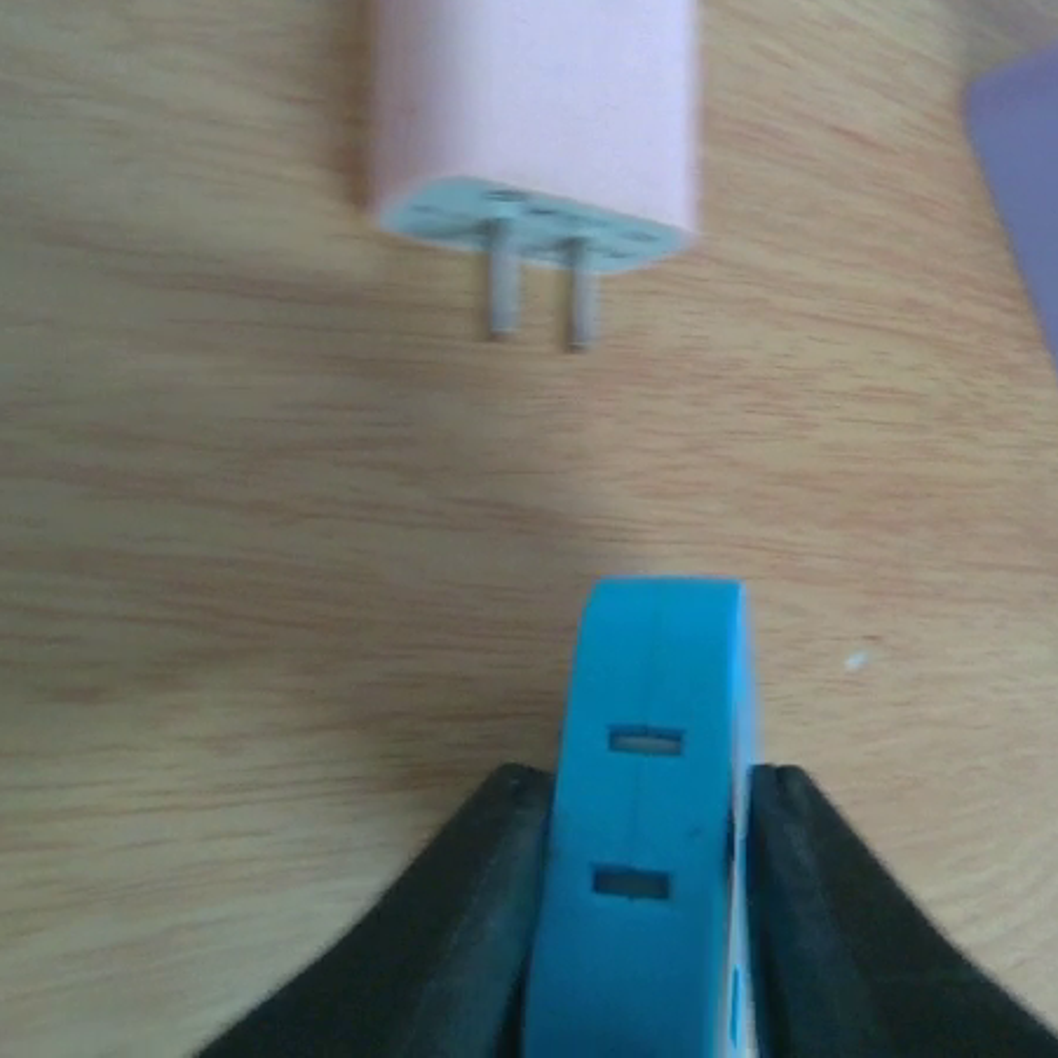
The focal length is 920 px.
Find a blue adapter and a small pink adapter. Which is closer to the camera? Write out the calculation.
Blue adapter: at (650, 801), depth ≈ 8.3 cm
Small pink adapter: at (538, 83), depth ≈ 11.3 cm
Compare the depths: 8.3 < 11.3
Closer: blue adapter
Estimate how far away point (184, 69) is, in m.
0.114
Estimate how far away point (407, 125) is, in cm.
11.1
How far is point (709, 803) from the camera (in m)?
0.082
